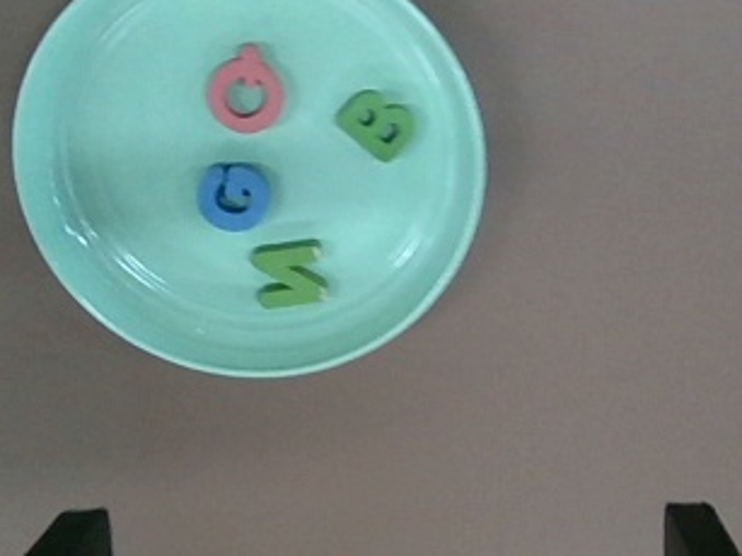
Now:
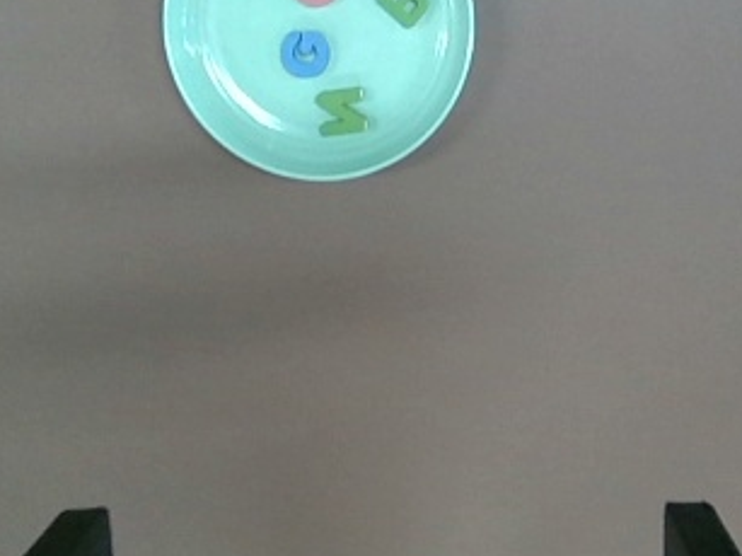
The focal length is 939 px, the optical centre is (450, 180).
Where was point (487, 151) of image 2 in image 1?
[494, 319]
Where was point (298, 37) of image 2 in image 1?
[222, 172]
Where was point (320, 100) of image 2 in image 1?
[256, 258]
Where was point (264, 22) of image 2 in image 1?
[170, 152]
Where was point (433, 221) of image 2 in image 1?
[419, 408]
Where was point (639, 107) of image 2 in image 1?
[707, 260]
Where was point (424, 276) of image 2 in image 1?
[405, 475]
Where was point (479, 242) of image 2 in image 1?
[481, 433]
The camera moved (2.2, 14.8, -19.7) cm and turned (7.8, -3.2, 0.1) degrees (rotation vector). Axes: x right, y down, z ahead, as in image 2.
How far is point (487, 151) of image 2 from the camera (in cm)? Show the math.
Same point in image 1: (494, 319)
Lens distortion: small
Corrected for the turn = (494, 319) rotated by (-7.8, 3.2, -0.1) degrees = (549, 454)
Disparity in y = 454 - 151 = 303 px
Pixels from centre = 454 - 180 = 274 px
Depth = (focal length × move down - pixels from centre × move ahead) / disparity = (939 × 14.8 - 274 × (-19.7)) / 303 = (13897.2 - (-5397.8)) / 303 = 19295 / 303 = 63.7 cm
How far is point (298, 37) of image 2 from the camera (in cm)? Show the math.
Same point in image 1: (222, 172)
Lens distortion: small
Corrected for the turn = (222, 172) rotated by (-7.8, 3.2, -0.1) degrees = (275, 300)
Disparity in y = 300 - 37 = 263 px
Pixels from centre = 300 - 180 = 120 px
Depth = (focal length × move down - pixels from centre × move ahead) / disparity = (939 × 14.8 - 120 × (-19.7)) / 263 = (13897.2 - (-2364)) / 263 = 16261.2 / 263 = 61.8 cm
